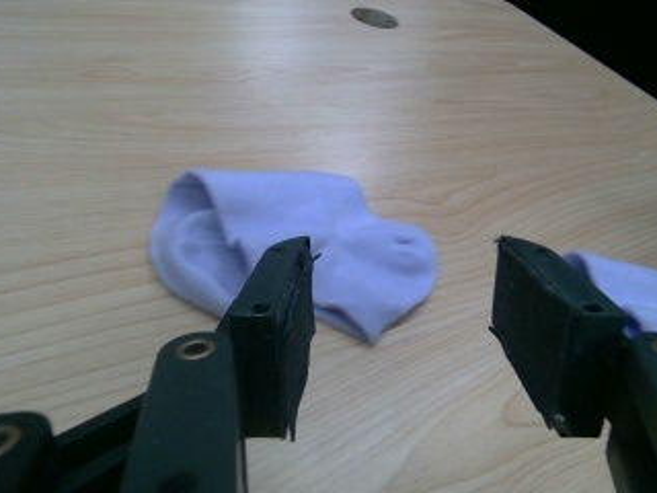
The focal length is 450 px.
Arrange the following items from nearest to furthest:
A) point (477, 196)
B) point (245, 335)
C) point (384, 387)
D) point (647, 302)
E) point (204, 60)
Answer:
1. point (245, 335)
2. point (384, 387)
3. point (647, 302)
4. point (477, 196)
5. point (204, 60)

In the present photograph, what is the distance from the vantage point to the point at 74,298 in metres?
0.18

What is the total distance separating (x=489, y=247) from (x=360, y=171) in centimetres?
8.7

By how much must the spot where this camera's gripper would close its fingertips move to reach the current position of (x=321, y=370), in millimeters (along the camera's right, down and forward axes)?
(-20, 41, 62)

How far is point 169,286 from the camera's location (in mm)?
186

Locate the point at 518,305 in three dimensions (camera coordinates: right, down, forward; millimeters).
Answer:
(38, 12, 87)

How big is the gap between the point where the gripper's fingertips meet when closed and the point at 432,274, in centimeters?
10.8

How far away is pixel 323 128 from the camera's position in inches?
11.43

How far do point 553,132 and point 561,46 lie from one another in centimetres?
22.5

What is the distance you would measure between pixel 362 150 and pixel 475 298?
4.75 inches

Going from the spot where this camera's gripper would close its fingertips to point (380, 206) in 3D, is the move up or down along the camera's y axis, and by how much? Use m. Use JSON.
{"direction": "up", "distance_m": 0.030}

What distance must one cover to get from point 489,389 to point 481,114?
0.24 m

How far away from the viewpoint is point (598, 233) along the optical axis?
265 mm

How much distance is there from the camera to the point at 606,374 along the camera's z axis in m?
0.07

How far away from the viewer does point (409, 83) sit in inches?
14.06

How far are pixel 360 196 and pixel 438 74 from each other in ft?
0.67

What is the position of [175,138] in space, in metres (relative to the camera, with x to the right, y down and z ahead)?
(-0.086, -0.061, 0.258)

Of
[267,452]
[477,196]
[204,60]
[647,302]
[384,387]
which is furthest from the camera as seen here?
[204,60]

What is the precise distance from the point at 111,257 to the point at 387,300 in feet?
0.39

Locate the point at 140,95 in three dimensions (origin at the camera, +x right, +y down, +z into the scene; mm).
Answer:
(-115, -93, 280)

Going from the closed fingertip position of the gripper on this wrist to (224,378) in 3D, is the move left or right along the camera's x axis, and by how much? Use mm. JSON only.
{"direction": "left", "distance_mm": 31}

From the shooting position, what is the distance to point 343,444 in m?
0.16

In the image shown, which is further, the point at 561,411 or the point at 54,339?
the point at 54,339

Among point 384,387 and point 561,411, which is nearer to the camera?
point 561,411

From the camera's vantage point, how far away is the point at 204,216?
19.6 centimetres

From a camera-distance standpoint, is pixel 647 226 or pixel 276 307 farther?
pixel 647 226

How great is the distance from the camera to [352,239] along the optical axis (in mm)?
209
